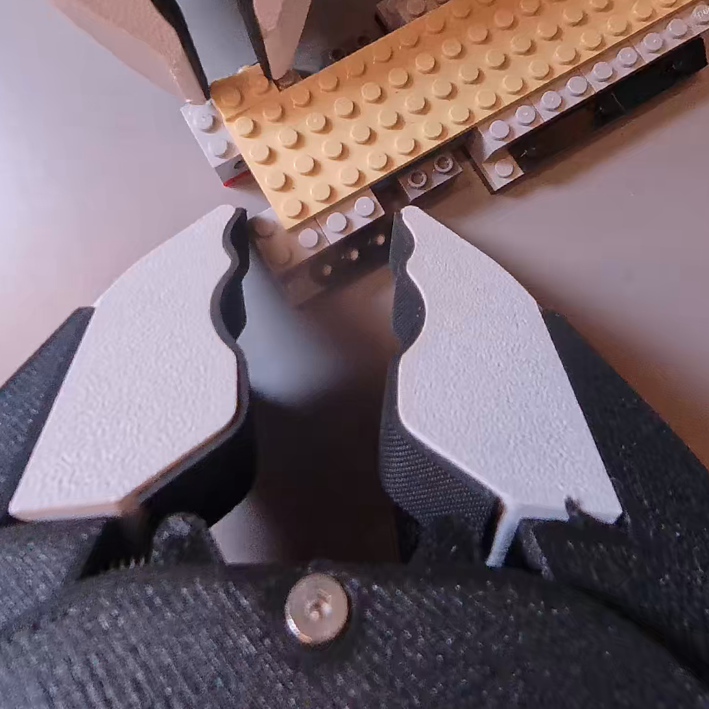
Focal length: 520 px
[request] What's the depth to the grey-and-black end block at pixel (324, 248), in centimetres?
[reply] about 12.7 cm
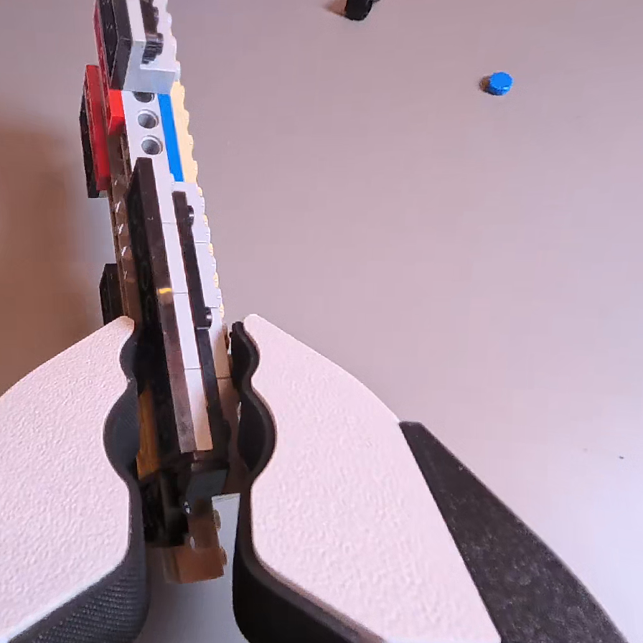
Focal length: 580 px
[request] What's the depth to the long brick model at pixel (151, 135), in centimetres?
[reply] about 13.9 cm
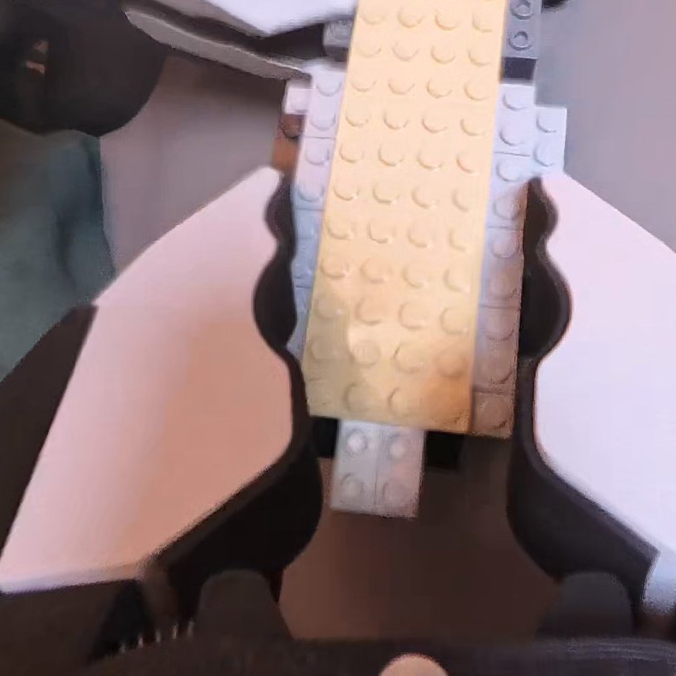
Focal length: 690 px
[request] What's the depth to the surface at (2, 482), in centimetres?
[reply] about 7.7 cm
